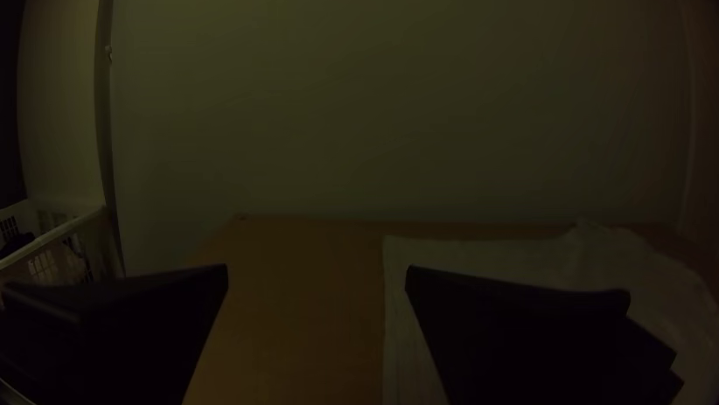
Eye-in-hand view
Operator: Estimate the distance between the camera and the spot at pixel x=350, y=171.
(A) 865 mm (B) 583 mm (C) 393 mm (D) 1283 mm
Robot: B
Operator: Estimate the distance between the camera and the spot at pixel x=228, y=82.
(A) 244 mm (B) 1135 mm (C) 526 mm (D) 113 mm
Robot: C
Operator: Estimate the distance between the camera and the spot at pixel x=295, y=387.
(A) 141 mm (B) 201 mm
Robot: B
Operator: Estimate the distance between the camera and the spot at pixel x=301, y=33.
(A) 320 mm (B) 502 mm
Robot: B
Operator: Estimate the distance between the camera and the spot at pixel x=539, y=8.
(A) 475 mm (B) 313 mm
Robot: A
